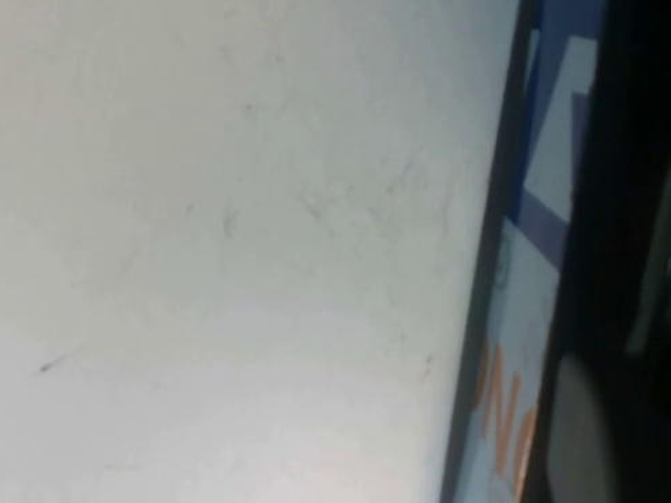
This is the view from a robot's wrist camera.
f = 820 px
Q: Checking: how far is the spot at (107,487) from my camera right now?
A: The depth is 16.6 centimetres.
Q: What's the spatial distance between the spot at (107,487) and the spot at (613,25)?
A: Around 12.7 centimetres, point to point.
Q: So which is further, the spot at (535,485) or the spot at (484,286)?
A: Probably the spot at (484,286).
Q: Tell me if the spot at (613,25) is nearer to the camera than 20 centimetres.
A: yes
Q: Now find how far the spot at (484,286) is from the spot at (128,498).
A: It's about 8.4 centimetres.
